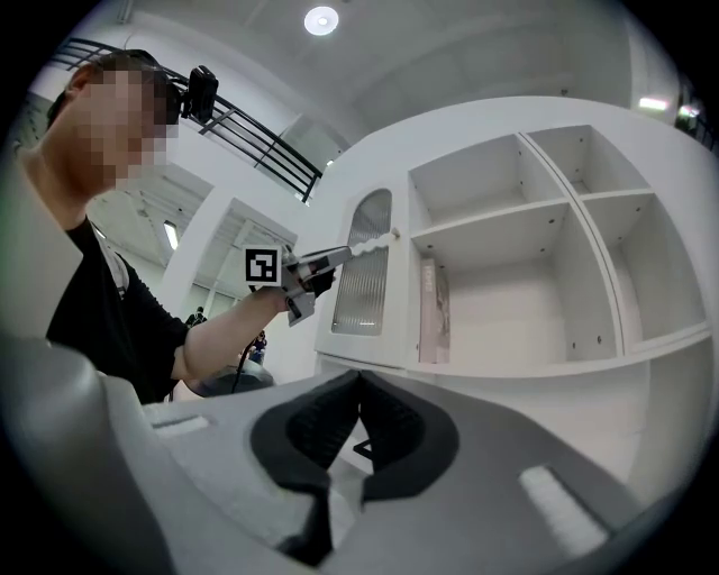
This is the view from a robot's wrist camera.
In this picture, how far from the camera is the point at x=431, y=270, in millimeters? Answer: Roughly 435 mm from the viewpoint.
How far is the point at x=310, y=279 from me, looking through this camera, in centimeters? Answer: Close to 30.0 cm.
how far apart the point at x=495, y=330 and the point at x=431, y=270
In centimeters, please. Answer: Approximately 27.1 cm.
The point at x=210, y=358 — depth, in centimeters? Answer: Depth: 23.1 cm.
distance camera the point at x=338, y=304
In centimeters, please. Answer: It's roughly 51.1 cm from the lens.
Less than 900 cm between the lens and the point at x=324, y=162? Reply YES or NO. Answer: YES
